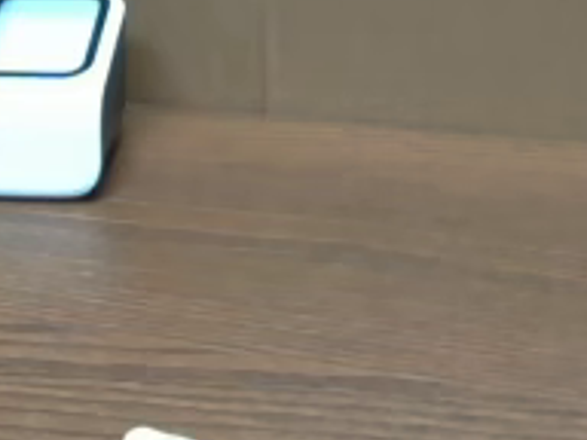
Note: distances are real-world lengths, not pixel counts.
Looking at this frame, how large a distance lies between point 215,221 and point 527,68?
8.56 inches

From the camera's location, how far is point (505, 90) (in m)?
0.612

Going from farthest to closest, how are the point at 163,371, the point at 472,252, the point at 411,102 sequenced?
the point at 411,102, the point at 472,252, the point at 163,371

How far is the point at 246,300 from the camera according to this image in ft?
1.508

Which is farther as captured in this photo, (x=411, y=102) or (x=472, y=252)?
(x=411, y=102)

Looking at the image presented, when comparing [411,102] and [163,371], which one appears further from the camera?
[411,102]

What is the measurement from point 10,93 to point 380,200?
0.209 m

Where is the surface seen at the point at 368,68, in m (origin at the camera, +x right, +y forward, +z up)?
(0.047, 0.626, 0.096)

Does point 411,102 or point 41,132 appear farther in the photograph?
point 411,102

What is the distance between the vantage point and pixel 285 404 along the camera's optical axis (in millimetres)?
396

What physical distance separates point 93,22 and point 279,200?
0.494 feet

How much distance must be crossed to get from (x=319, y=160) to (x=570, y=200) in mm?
144

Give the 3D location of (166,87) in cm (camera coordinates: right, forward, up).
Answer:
(-8.7, 66.8, 9.1)

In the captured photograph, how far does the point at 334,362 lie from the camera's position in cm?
42.1

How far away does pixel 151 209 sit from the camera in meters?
0.537

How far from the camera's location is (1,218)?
1.725 ft

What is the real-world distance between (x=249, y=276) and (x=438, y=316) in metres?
0.091

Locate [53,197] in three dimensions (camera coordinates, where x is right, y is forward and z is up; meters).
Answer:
(-0.133, 0.544, 0.013)

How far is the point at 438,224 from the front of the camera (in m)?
0.526

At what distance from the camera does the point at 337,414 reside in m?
0.391

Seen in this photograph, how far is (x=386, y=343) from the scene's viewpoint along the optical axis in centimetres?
43.2

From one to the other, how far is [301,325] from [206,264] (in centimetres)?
7.0

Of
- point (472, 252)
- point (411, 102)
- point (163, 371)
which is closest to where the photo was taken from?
point (163, 371)
